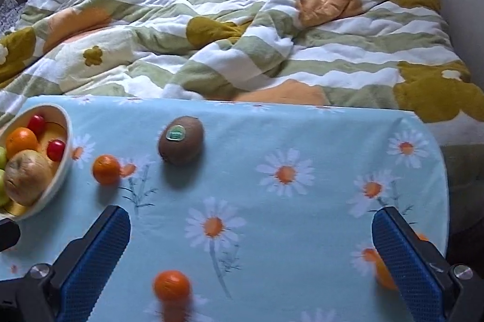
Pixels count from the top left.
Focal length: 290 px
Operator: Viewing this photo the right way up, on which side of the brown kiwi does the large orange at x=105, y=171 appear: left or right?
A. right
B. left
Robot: B.
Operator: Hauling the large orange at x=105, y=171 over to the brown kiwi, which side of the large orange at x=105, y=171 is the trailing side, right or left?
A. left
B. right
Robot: A.
